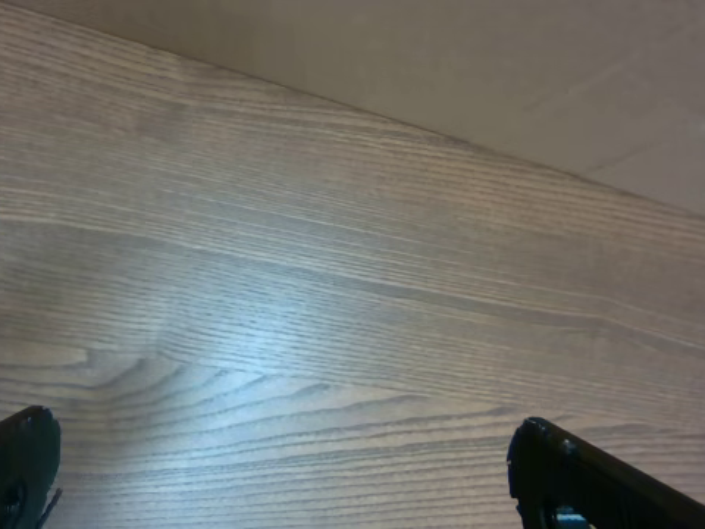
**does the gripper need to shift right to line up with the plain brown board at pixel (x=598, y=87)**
yes

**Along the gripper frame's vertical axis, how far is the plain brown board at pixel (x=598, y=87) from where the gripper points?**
For the arm to point straight at the plain brown board at pixel (x=598, y=87), its up/down shift in the tool frame is 0.034 m up.

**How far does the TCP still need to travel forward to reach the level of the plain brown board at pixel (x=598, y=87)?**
The remaining forward travel before the fingers are even with the plain brown board at pixel (x=598, y=87) is 0.328 m.

